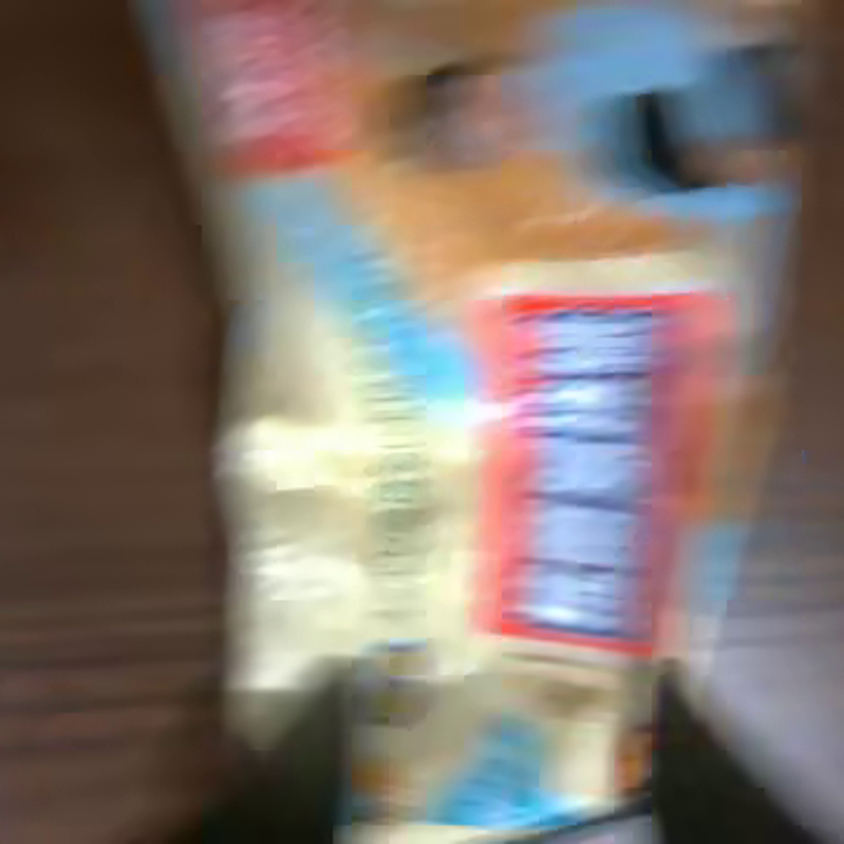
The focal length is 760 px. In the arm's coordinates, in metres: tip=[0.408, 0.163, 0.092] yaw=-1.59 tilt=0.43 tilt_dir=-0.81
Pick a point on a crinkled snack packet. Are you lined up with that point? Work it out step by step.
Crinkled snack packet: at (493, 277)
Where the gripper would land: (371, 507)
Error right in the image ≈ 0.020 m
Error up in the image ≈ 0.055 m
Image right, in the arm's axes = (cos(yaw), sin(yaw)) = (cos(-1.59), sin(-1.59)) = (-0.019, -1.000)
Image up, in the arm's axes = (-sin(yaw), cos(yaw)) = (1.000, -0.019)
Move = error right × image right + error up × image up = 0.020 × (-0.019, -1.000) + 0.055 × (1.000, -0.019) = (0.055, -0.021) m
Goal = tip + move = (0.408, 0.163) + (0.055, -0.021) = (0.463, 0.142) m
Distance to move = √(0.055² + (-0.021)²) = 0.059 m
Lined up (within 0.02 m)? 0.059 ≥ 0.02, so no
